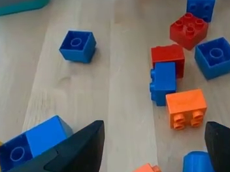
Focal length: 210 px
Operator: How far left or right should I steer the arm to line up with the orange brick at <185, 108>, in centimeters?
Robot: 3 centimeters to the right
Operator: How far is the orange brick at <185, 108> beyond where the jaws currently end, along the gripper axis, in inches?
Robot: about 3 inches
